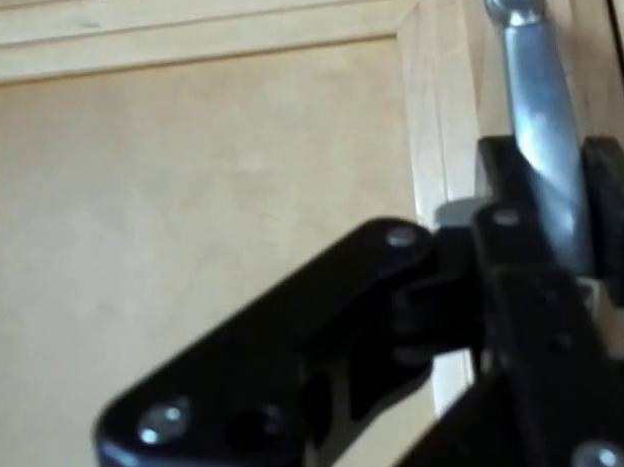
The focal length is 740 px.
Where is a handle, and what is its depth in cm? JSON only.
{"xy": [542, 113], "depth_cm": 17.3}
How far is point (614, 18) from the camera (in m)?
0.212
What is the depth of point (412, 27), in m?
0.215
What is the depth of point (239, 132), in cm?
21.7
